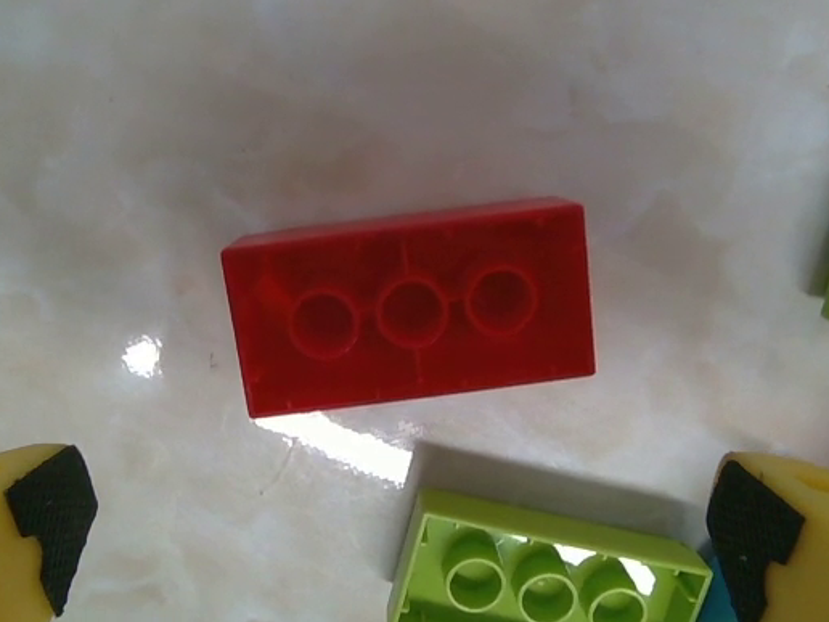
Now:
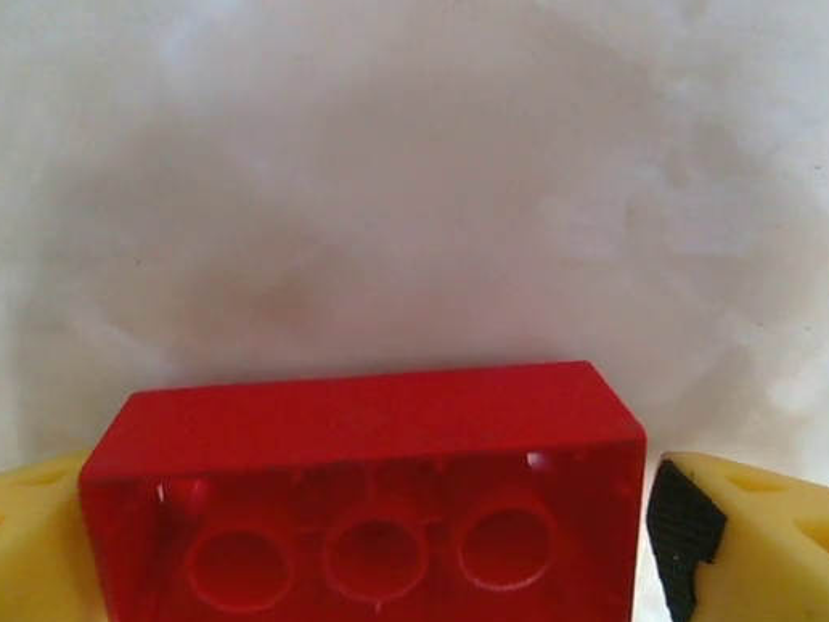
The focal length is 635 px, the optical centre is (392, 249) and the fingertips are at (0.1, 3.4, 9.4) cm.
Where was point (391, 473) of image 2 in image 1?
[419, 253]
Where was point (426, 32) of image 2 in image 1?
out of view
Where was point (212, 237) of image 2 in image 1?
[292, 130]
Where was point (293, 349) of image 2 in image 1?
[349, 207]
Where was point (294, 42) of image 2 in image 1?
[339, 0]
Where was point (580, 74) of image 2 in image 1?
[524, 4]
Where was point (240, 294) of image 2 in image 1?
[312, 169]
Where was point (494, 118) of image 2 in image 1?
[470, 38]
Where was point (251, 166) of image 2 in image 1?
[316, 82]
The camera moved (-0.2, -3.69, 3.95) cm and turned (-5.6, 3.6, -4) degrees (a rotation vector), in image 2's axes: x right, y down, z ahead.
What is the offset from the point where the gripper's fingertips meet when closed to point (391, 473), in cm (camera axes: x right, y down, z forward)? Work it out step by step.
In image 1: (419, 253)
Lens distortion: small
Corrected for the turn = (419, 253) rotated by (5.6, -3.6, 4) degrees = (381, 191)
Parallax in y = 191 - 473 = -282 px
Pixels from centre = 191 - 249 = -58 px
Depth = (focal length · move down - pixels from centre · move ahead) / parallax = (635 · (-3.69) - (-58) · 3.95) / (-282) = (-2343.15 - (-229.1)) / (-282) = -2114.05 / (-282) = 7.5 cm
Right of the camera = (x - centre x) · depth / focal length = (391 - 392) · 7.5 / 635 = 0.0 cm
Down from the camera = (y - centre y) · depth / focal length = (473 - 249) · 7.5 / 635 = 2.6 cm
From the fingertips = (right, down, depth) - fingertips = (0.0, 2.6, 7.5) - (0.1, 3.4, 9.4) = (-0.1, -0.8, -1.9) cm
Between the fingers? maybe
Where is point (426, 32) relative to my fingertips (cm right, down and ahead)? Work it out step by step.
In image 1: out of view, so can't triangulate
Estimated depth ≈ 8.0 cm
Right of the camera = (x - centre x) · depth / focal length = (426 - 392) · 8.0 / 635 = 0.4 cm
Down from the camera = (y - centre y) · depth / focal length = (32 - 249) · 8.0 / 635 = -2.7 cm
From the fingertips = (right, down, depth) - fingertips = (0.4, -2.7, 8.0) - (0.1, 3.4, 9.4) = (0.3, -6.1, -1.4) cm
Between the fingers? no
